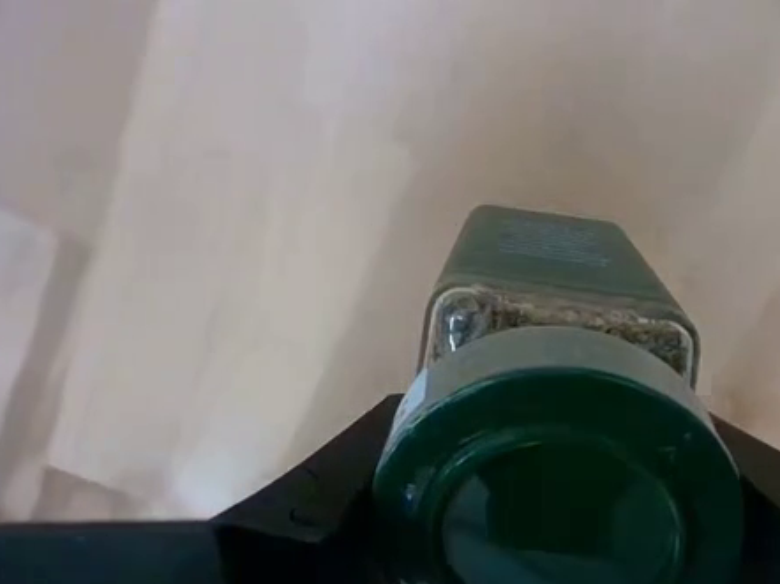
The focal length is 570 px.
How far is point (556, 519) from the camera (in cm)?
7.1
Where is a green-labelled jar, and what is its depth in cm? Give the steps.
Position in the image: (560, 510)
Opposite edges: (380, 461), (731, 461)
Size in the image = 731 - 380 = 351 px
True size: about 4.3 cm
Distance = focal length * true size / size in the image = 570 * 4.3 / 351 = 7.0 cm
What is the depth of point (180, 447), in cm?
24.4
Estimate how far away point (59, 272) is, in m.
0.214
